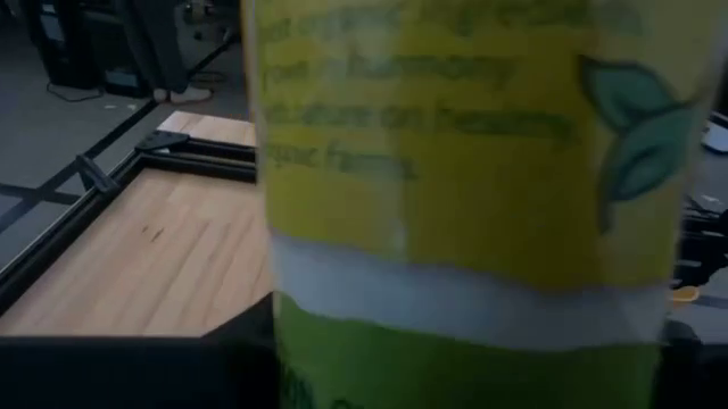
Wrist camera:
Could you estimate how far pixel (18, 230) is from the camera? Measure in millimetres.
about 1460 millimetres

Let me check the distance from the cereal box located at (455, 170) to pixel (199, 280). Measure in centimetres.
about 42.4 centimetres

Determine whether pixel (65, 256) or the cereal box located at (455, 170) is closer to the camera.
the cereal box located at (455, 170)

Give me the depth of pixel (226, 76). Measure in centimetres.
about 282.7 centimetres

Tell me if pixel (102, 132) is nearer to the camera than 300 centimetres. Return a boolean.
true

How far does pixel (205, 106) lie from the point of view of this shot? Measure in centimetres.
about 243.5 centimetres

